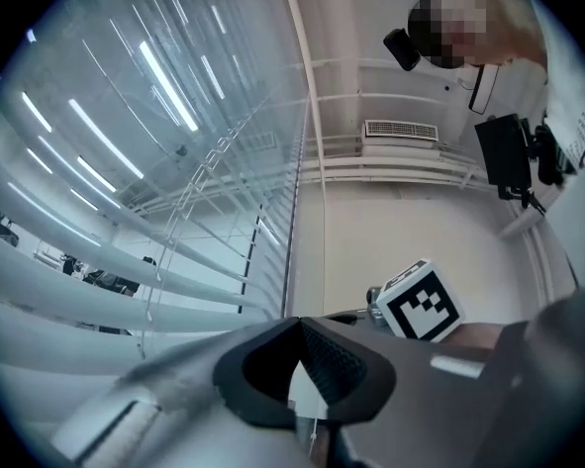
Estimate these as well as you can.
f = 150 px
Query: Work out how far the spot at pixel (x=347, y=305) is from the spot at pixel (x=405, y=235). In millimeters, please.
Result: 1143 mm
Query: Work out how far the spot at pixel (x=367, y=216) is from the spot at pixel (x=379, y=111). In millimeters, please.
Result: 1527 mm
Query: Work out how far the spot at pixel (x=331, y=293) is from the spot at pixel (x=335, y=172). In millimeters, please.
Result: 1461 mm
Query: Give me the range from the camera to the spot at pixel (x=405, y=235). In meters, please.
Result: 1.637 m
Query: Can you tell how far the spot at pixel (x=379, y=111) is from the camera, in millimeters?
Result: 1575 mm
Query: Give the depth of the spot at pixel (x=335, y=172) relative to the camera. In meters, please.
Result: 1.793 m
